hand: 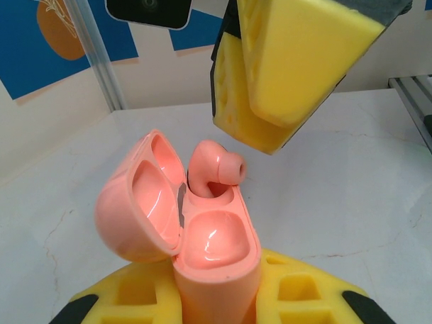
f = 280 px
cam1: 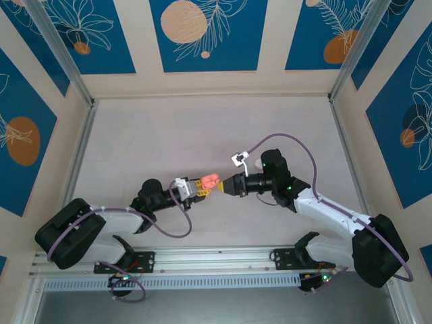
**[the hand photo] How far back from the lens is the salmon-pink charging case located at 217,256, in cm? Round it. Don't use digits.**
seven centimetres

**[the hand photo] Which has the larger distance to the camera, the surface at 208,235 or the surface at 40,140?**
the surface at 40,140

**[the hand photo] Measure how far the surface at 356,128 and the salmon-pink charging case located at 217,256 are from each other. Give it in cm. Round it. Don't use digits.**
forty-five centimetres

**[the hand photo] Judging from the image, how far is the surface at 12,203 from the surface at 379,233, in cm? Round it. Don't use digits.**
fifty-four centimetres

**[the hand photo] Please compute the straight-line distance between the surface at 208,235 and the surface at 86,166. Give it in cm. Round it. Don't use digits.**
fifty-two centimetres

